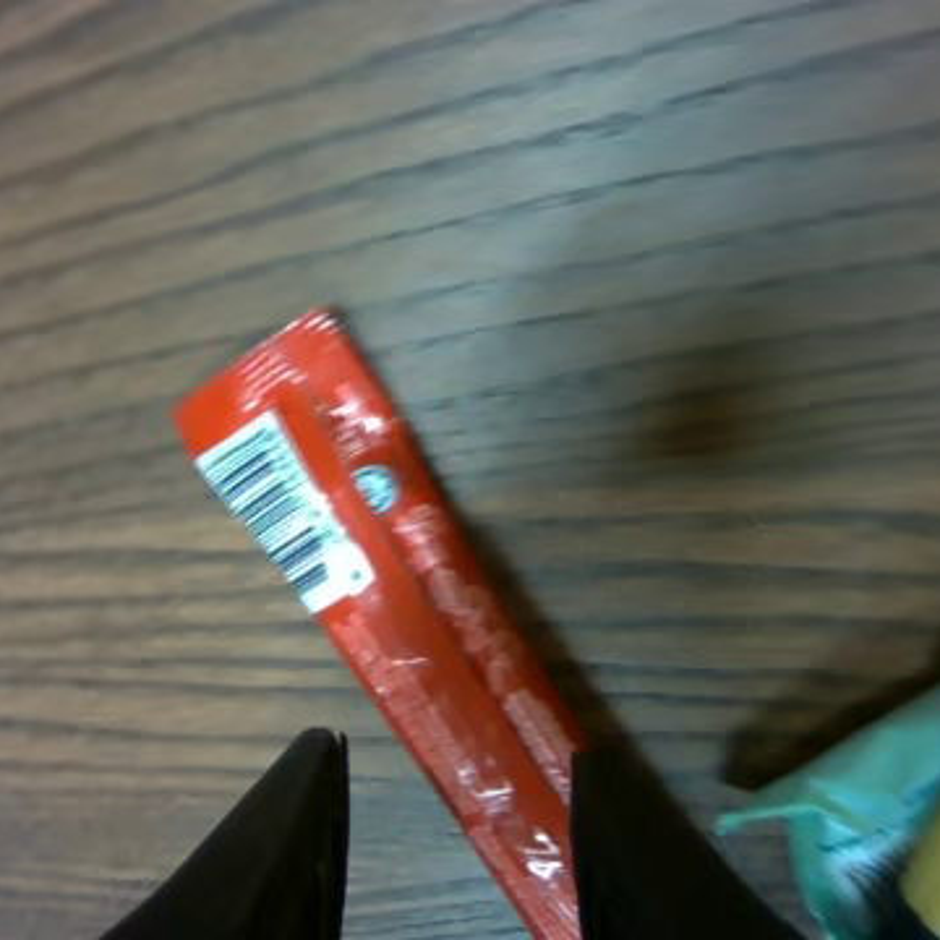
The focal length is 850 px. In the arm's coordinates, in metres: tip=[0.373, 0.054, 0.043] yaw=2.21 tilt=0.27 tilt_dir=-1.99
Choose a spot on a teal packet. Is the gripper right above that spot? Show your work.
Teal packet: at (855, 805)
Spot straight below the gripper: (505, 629)
Gap right in the image ≈ 0.052 m
Gap up in the image ≈ -0.019 m
Image right, in the arm's axes = (cos(yaw), sin(yaw)) = (cos(2.21), sin(2.21)) = (-0.597, 0.803)
Image up, in the arm's axes = (-sin(yaw), cos(yaw)) = (-0.803, -0.597)
Move = gap right × image right + gap up × image up = 0.052 × (-0.597, 0.803) + (-0.019) × (-0.803, -0.597) = (-0.016, 0.053) m
Goal = tip + move = (0.373, 0.054) + (-0.016, 0.053) = (0.357, 0.107) m
Distance to move = √((-0.016)² + 0.053²) = 0.055 m
Lined up (within 0.02 m)? 0.055 ≥ 0.02, so no
